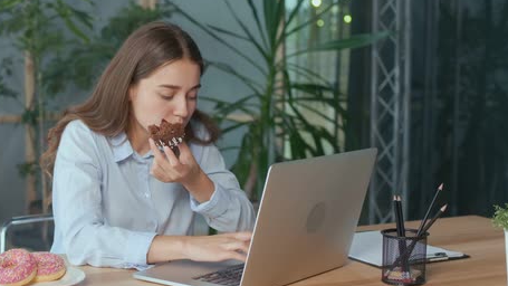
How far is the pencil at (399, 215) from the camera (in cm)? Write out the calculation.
Opposite edges: (396, 194), (401, 237)
Real size across the line of sight ≈ 8.5 cm
Size in pixels = √((401 - 396)² + (237 - 194)²) = 43 px
Focal length ≈ 900 px
Depth = focal length · real size / size in pixels = 900 · 8.5 / 43 = 177.9 cm
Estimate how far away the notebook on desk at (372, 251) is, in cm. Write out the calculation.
Opposite edges: (355, 232), (459, 259)
Real size across the line of sight ≈ 24.6 cm
Size in pixels = √((459 - 355)² + (259 - 232)²) = 107 px
Depth = focal length · real size / size in pixels = 900 · 24.6 / 107 = 206.9 cm
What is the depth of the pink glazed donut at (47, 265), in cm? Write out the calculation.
Opposite edges: (36, 266), (66, 266)
Real size across the line of sight ≈ 5.9 cm
Size in pixels = 66 - 36 = 30 px
Depth = focal length · real size / size in pixels = 900 · 5.9 / 30 = 177.0 cm
